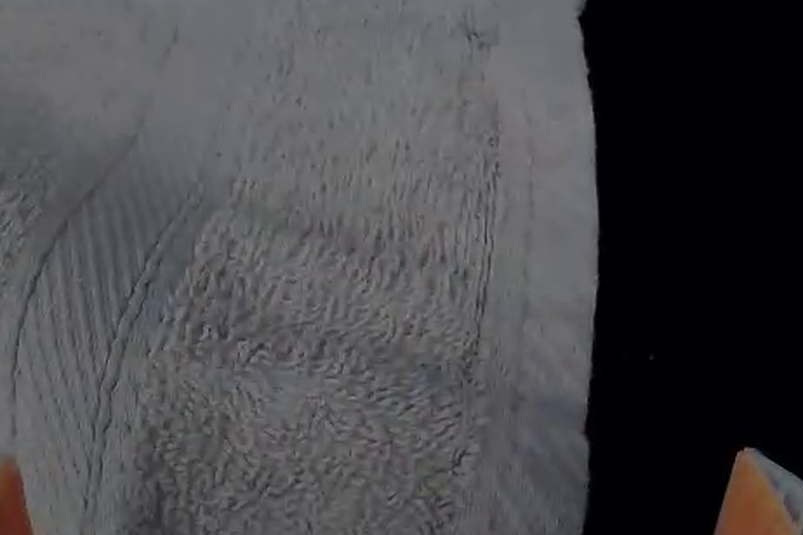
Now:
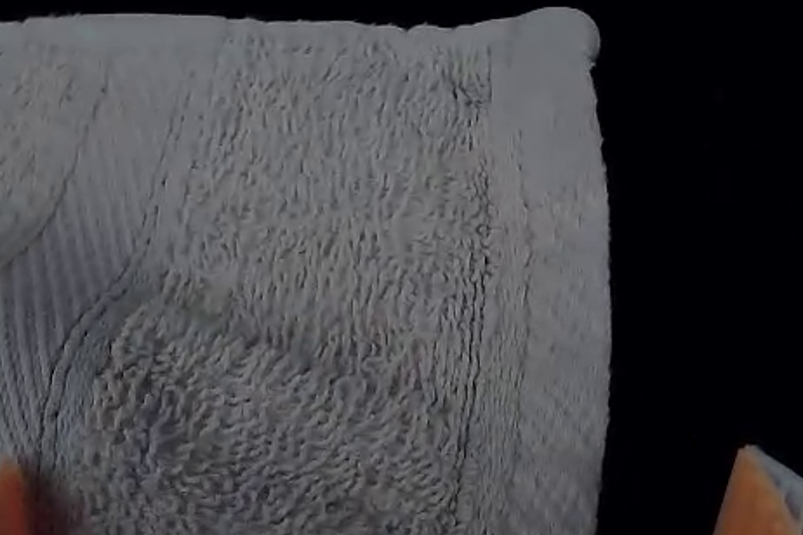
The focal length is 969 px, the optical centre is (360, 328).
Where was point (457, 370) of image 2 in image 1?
[475, 248]
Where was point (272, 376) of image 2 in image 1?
[323, 258]
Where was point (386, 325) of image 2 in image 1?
[417, 213]
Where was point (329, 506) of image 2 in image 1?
[374, 351]
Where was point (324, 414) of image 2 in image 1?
[366, 284]
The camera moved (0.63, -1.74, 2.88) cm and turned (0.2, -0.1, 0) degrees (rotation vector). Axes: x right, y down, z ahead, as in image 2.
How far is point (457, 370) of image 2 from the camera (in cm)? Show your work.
In image 1: (475, 248)
Lens distortion: small
Without the rotation = (475, 248) rotated by (-0.2, 0.1, 0) degrees = (477, 251)
Shift in y = 251 - 370 = -119 px
Pixels from centre = 251 - 328 = -77 px
Depth = (focal length × move down - pixels from centre × move ahead) / shift = (969 × (-1.74) - (-77) × 2.88) / (-119) = (-1686.06 - (-221.76)) / (-119) = -1464.3 / (-119) = 12.3 cm
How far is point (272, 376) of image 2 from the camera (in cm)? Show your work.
In image 1: (323, 258)
Lens distortion: small
Without the rotation = (323, 258) rotated by (-0.2, 0.1, 0) degrees = (325, 261)
Shift in y = 261 - 376 = -115 px
Pixels from centre = 261 - 328 = -67 px
Depth = (focal length × move down - pixels from centre × move ahead) / shift = (969 × (-1.74) - (-67) × 2.88) / (-115) = (-1686.06 - (-192.96)) / (-115) = -1493.1 / (-115) = 13.0 cm
